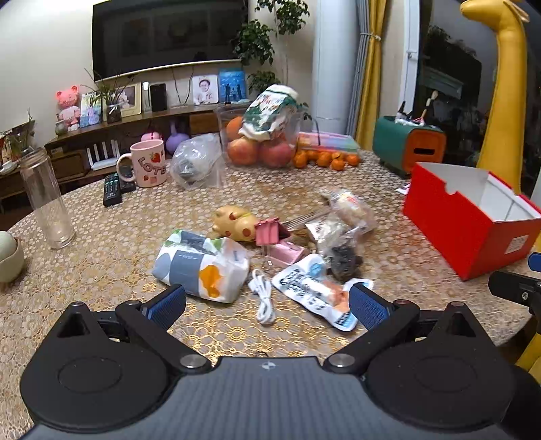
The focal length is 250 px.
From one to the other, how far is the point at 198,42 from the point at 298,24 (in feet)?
2.446

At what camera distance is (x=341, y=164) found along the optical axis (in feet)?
2.049

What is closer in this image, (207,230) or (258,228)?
(258,228)

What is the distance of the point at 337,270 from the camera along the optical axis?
12.16 inches

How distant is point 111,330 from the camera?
82 millimetres

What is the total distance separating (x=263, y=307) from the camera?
0.274m

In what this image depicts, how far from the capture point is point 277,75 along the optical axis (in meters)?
1.689

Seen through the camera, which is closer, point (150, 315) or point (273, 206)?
point (150, 315)

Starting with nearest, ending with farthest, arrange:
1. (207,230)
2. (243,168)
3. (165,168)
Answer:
(207,230)
(165,168)
(243,168)

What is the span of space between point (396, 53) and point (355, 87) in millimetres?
423

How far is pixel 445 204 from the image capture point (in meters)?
0.339

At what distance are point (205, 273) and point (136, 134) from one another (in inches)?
70.25

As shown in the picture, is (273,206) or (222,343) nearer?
(222,343)

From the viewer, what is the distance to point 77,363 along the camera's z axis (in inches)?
1.80

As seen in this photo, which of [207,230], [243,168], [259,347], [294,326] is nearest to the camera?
[259,347]

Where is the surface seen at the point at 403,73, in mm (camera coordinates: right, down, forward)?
(934, -1043, 1336)

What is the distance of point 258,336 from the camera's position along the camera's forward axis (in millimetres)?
250

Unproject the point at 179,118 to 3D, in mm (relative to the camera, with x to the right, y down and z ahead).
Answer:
(-613, -734, 1571)

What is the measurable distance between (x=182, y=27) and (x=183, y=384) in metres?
2.079

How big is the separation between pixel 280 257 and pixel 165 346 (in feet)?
0.955

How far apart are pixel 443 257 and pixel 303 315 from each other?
0.269 meters

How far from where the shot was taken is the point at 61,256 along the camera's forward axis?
0.334 m

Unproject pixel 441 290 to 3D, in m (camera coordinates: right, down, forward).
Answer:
(0.246, 0.093, 0.290)
